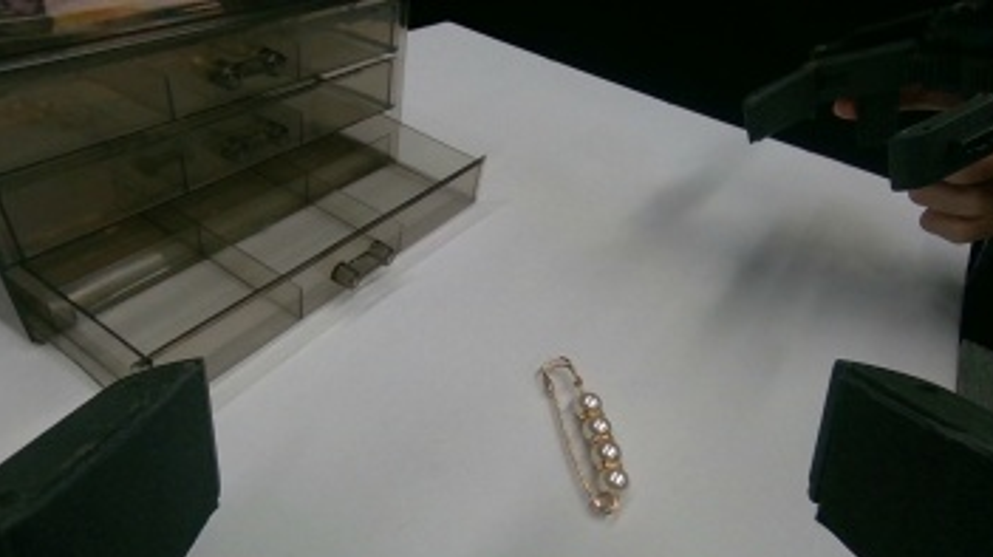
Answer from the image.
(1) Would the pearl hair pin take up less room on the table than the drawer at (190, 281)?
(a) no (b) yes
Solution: b
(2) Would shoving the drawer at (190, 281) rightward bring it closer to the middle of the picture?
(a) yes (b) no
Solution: a
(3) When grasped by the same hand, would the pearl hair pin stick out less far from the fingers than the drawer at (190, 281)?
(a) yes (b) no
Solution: a
